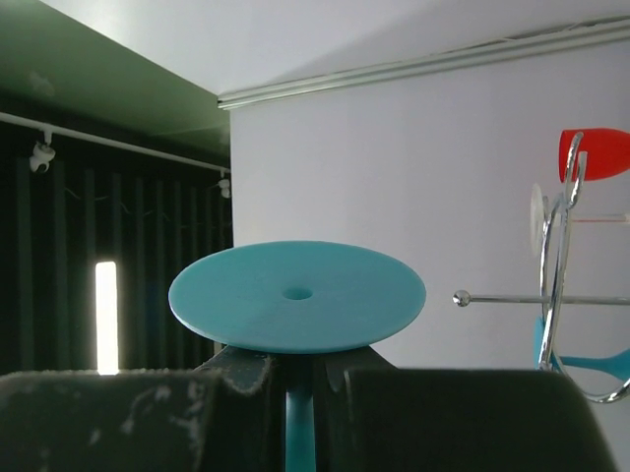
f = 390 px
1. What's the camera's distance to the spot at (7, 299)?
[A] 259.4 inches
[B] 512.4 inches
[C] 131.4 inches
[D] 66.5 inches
D
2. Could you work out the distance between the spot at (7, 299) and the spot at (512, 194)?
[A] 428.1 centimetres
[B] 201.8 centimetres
B
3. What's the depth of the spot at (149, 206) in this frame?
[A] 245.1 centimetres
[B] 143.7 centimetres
A
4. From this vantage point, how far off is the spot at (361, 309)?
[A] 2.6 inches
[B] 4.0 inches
B
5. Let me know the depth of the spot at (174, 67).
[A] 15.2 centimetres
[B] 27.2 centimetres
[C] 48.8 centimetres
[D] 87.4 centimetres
D
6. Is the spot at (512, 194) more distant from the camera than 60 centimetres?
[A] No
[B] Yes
B
